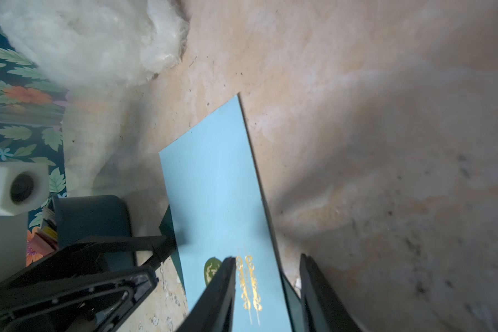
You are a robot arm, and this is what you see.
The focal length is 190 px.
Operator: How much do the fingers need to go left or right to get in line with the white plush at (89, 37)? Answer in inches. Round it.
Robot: Close to 5 in left.
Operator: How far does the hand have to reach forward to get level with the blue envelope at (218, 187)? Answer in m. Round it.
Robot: 0.05 m.
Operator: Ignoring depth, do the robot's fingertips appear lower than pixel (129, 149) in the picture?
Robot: Yes.
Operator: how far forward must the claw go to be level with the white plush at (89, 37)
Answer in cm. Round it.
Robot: Something like 9 cm.
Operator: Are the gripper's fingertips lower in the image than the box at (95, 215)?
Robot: Yes.
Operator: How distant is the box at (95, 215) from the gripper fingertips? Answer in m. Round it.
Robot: I'd put it at 0.23 m.
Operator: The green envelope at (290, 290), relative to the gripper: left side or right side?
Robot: Hmm, right.
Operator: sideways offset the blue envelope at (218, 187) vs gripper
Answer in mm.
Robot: 33 mm left.
